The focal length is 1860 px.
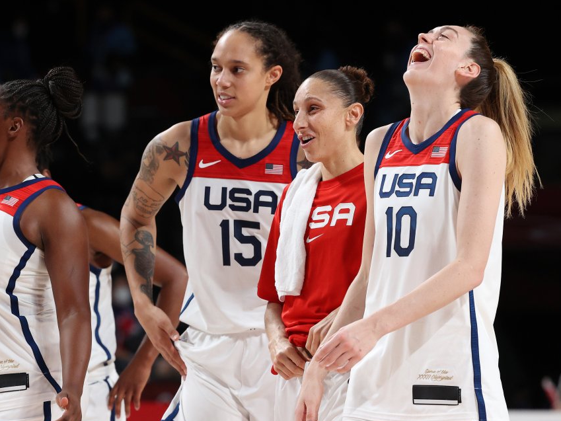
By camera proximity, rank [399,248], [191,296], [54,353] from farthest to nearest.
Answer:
[191,296] → [54,353] → [399,248]

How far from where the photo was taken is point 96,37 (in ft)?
76.3

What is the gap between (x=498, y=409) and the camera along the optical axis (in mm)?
5570

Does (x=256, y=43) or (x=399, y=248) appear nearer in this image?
(x=399, y=248)

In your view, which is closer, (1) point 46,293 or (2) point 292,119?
(1) point 46,293

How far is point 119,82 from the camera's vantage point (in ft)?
74.6

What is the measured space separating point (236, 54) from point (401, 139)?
207 cm

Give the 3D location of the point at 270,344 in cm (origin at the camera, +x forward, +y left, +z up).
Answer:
(700, 4, -51)

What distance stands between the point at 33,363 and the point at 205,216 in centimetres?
148

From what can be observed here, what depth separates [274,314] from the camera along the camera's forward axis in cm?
719

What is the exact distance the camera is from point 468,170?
18.4ft

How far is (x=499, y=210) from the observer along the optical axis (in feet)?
19.4

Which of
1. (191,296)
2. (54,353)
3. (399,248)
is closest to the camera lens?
(399,248)

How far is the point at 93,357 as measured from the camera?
895cm

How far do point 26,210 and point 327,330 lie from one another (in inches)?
52.6

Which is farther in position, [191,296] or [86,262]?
[191,296]

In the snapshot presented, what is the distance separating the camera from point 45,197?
23.4 ft

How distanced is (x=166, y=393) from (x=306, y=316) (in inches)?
431

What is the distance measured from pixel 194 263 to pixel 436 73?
7.85 ft

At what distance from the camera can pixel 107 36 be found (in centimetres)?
2324

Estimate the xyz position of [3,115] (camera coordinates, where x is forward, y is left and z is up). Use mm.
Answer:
(7381, 1101, 376)

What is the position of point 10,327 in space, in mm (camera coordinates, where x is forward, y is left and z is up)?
(6955, 1011, -439)

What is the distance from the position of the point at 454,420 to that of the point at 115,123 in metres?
17.2
